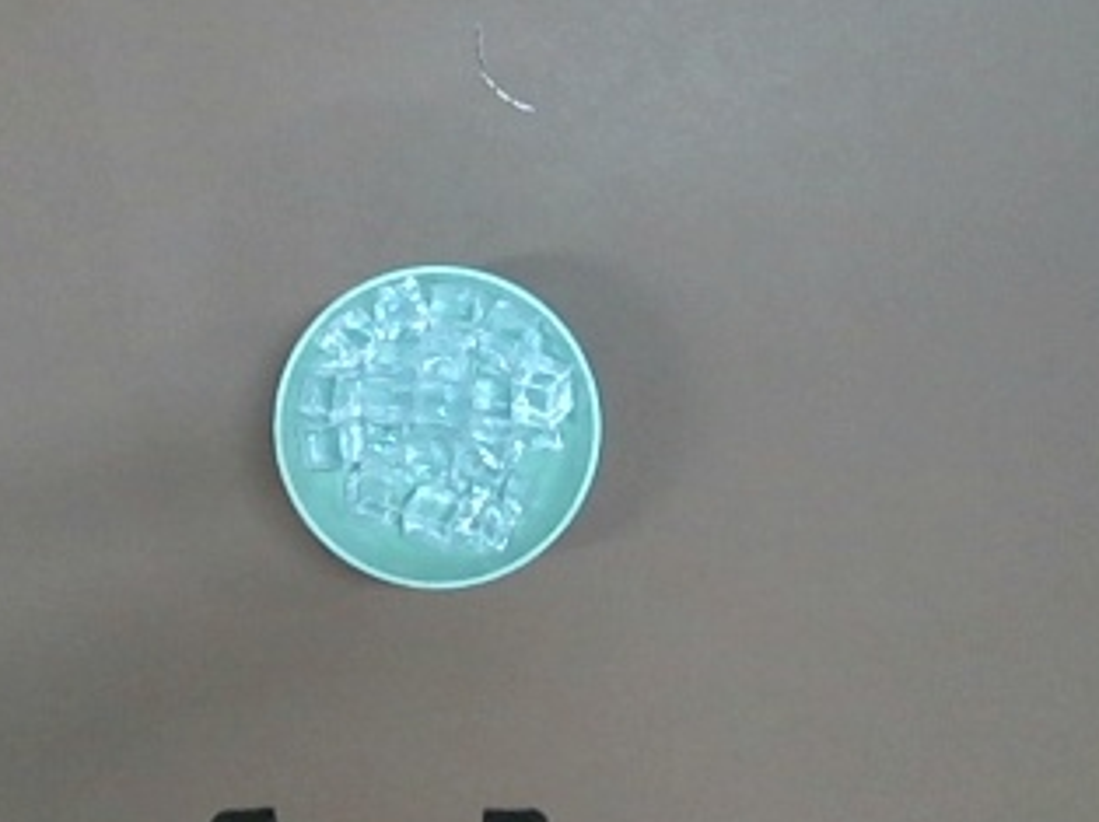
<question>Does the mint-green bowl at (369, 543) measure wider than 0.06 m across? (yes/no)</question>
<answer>Yes</answer>
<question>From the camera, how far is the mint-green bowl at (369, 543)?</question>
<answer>0.577 m</answer>
